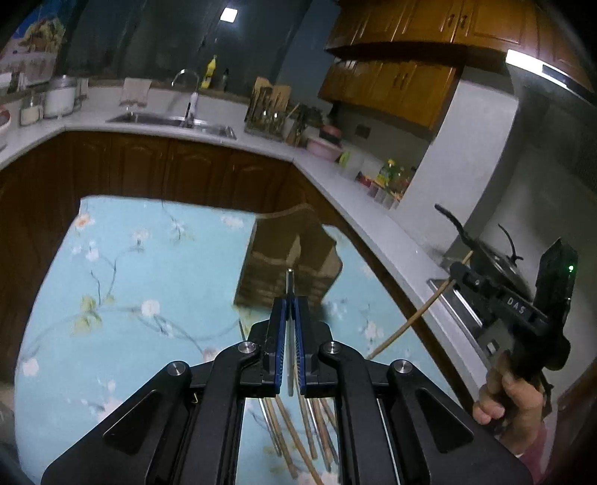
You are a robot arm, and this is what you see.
Operator: Estimate the distance between the camera and point (308, 178). [meters]
Robot: Approximately 1.12 m
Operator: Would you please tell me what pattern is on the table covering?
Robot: It has a pattern of pale flowers and thin branches on a light blue background.
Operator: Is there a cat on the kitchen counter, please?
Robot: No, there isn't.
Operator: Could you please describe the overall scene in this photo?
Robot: This is a kitchen with wooden cabinets, pale countertops and a sink beneath a dark window. In front of a black gripper is a covered table with a brown holder and several thin sticks or utensils on it. On the right, a person's hand is holding another black handheld device.
